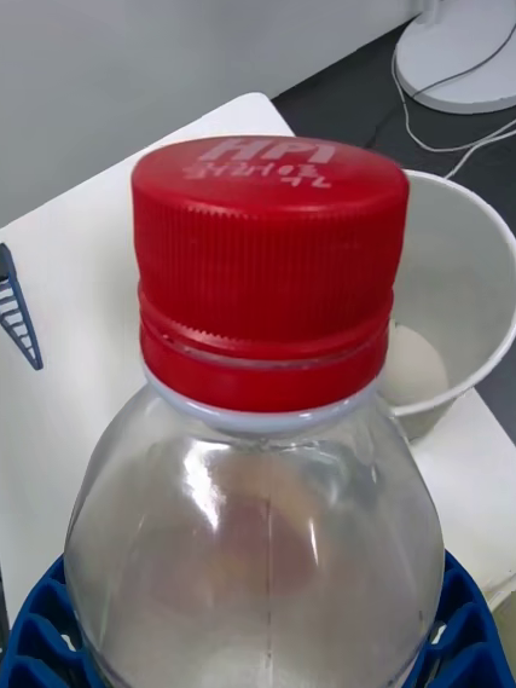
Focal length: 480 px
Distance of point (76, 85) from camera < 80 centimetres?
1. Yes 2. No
2.
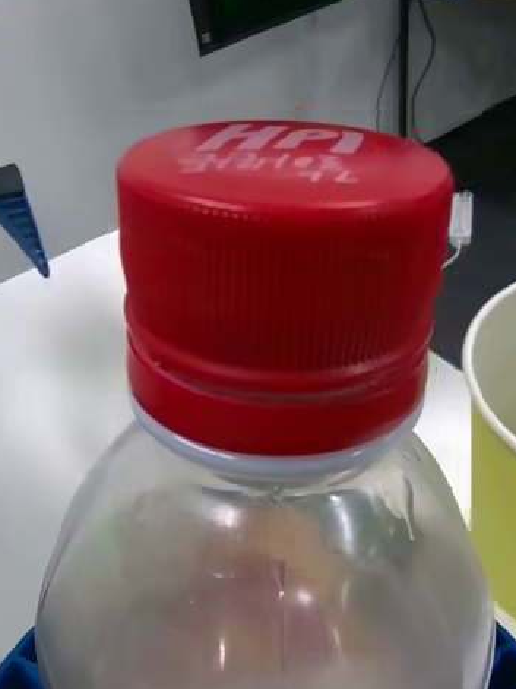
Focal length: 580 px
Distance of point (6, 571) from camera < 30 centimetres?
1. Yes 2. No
2.
